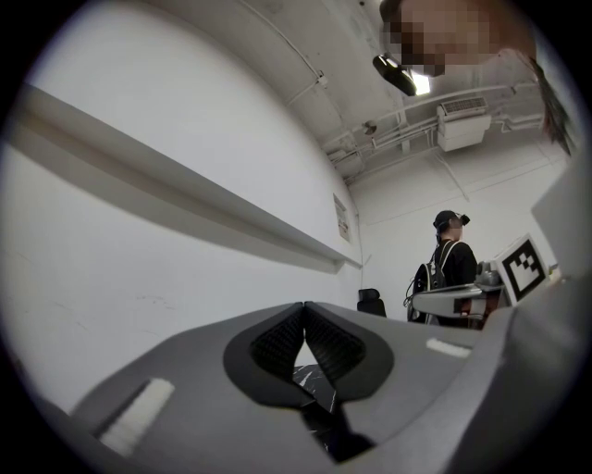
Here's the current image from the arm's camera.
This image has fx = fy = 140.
1. Distance from camera: which is greater, pixel <349, 187> or pixel <397, 138>?
Pixel <349, 187>.
2. Distance of pixel <361, 260> from the lens in metres?
1.82m.
3. Pixel <338, 152> is it farther from camera than pixel <312, 128>? (yes/no)
Yes.
4. What's the depth of pixel <338, 255> in this frame in metres?
1.27m.
5. dist pixel <361, 260> to pixel <312, 128> in metres?
1.91m.
6. Estimate the camera's range to pixel <293, 146>. Use metres.
1.03m.
